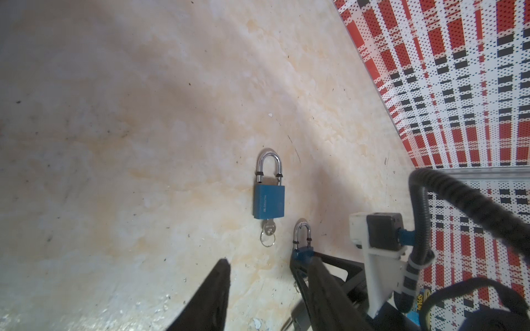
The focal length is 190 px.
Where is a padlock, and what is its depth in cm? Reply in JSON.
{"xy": [269, 194], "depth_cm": 23.0}
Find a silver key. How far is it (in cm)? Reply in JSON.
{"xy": [269, 225], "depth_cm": 23.8}
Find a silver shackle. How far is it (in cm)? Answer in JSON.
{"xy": [269, 153], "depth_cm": 25.1}
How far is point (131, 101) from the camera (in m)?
0.158
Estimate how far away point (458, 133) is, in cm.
62.2
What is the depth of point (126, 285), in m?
0.149
